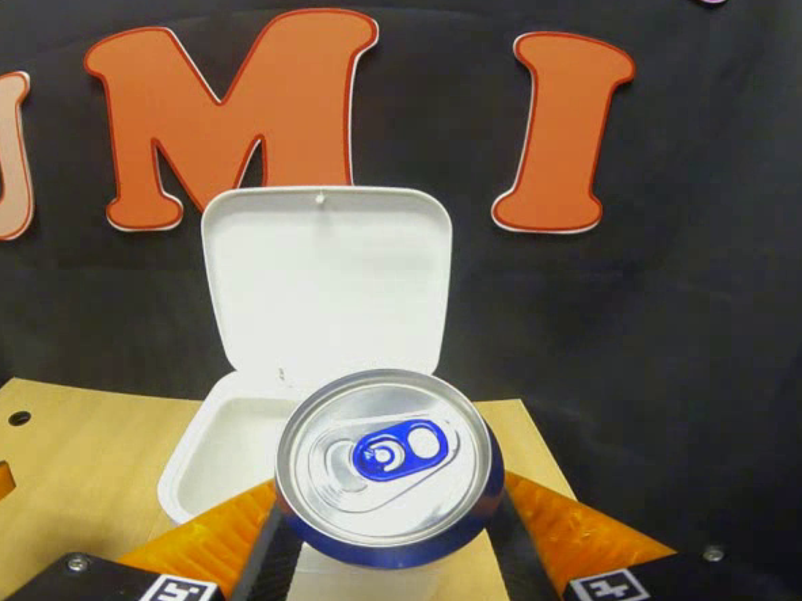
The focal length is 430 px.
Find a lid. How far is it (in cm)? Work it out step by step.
Position in the image: (326, 255)
Endpoints: (209, 286), (447, 286)
Size in the image = 447 - 209 = 238 px
Physical size ≈ 18.7 cm
Depth = focal length * physical size / size in the image = 430 * 18.7 / 238 = 33.8 cm
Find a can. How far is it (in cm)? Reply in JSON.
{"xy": [387, 459], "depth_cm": 11.1}
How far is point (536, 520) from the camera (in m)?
0.104
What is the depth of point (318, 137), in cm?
42.1
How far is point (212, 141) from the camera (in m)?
0.410
